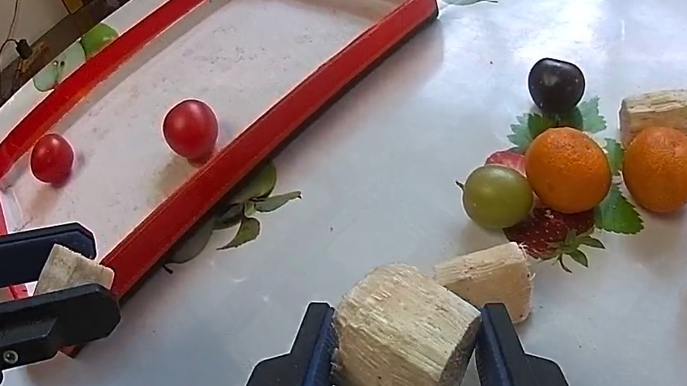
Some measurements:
the green round fruit at (495, 192) measured width:
2.8 cm
distance camera to the shallow red-rimmed tray:
33.5 cm
the larger beige block at (405, 334)/the green round fruit at (495, 192) farther from lens:
The green round fruit
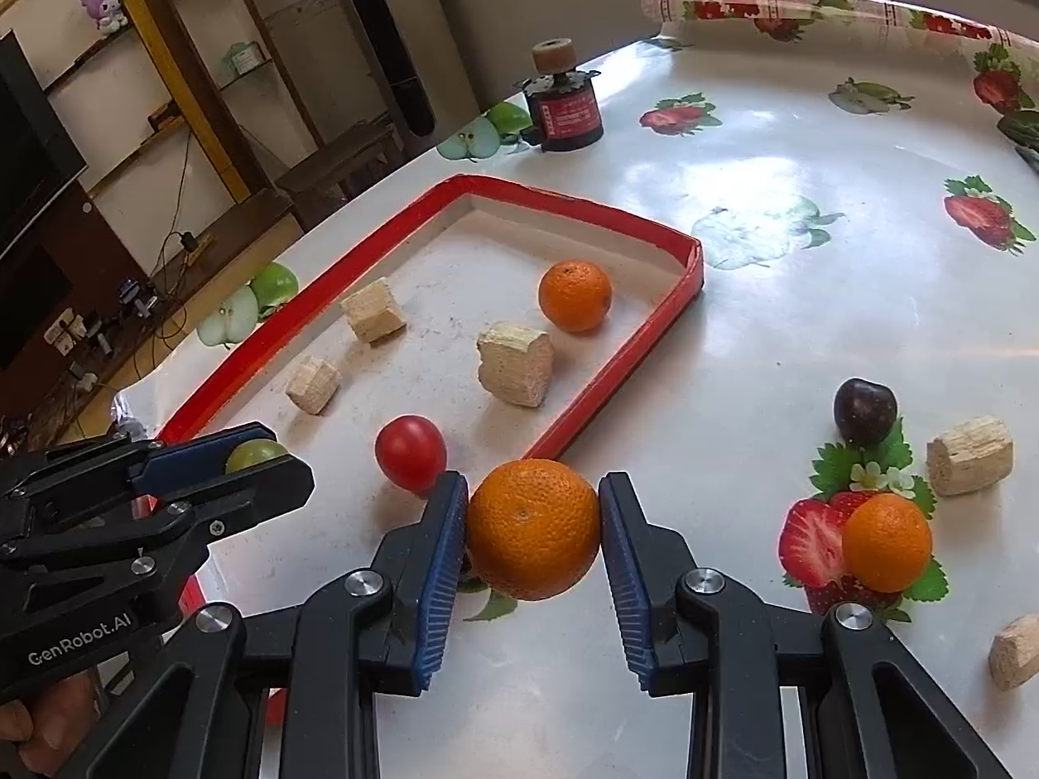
the small orange at (573, 290) measured width:
3.6 cm
distance camera to the small orange at (573, 290):
24.2 cm
the dark fruit at (863, 406)/the tray at (463, 257) farther from lens:
The tray
